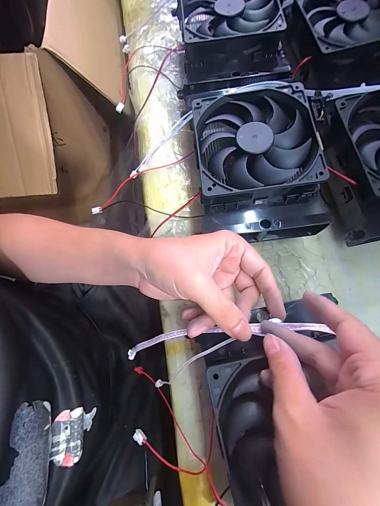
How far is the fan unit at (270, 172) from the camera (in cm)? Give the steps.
Endpoints: (265, 86), (265, 240)
Real span ≈ 18.1 cm
Apparent span = 240 - 86 = 154 px
Focal length ≈ 230 px
Depth = focal length × real span / apparent span = 230 × 18.1 / 154 = 27.0 cm
